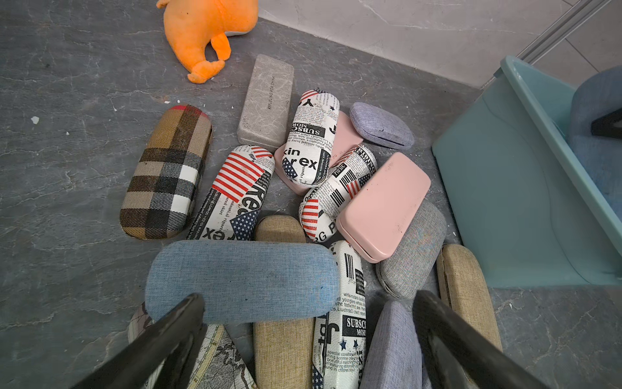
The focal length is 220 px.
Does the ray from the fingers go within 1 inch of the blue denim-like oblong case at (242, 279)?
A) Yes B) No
B)
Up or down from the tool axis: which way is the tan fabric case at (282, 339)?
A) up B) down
B)
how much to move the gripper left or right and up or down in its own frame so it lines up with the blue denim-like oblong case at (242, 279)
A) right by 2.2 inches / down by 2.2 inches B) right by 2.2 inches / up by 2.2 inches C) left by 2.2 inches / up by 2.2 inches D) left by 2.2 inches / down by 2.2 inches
D)
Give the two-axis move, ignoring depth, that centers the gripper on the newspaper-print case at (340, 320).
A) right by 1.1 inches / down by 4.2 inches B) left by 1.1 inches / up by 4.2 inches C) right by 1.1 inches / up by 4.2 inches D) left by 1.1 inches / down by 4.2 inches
A)
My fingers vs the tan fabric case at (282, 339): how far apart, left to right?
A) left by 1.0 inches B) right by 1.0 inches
A)
